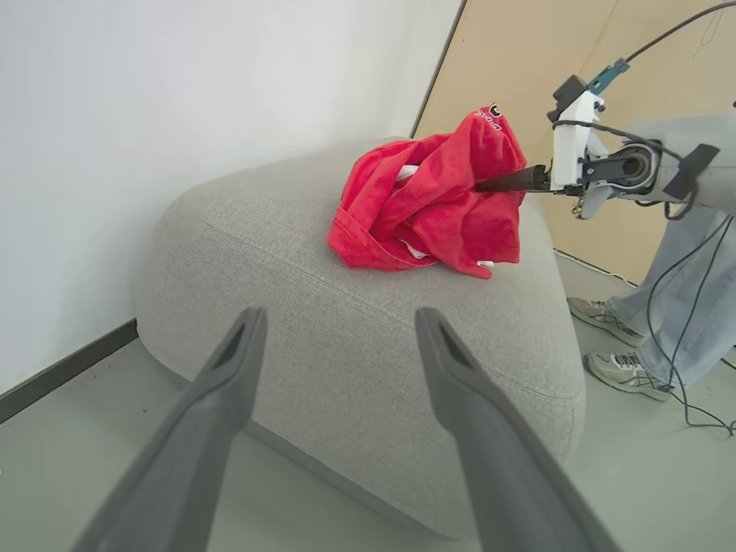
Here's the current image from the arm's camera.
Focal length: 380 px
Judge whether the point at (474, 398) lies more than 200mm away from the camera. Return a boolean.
False
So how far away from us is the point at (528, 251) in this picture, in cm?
58.3
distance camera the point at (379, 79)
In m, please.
1.022
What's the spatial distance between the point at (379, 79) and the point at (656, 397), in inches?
44.3
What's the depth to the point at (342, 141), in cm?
100.6
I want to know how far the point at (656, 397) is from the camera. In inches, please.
39.3
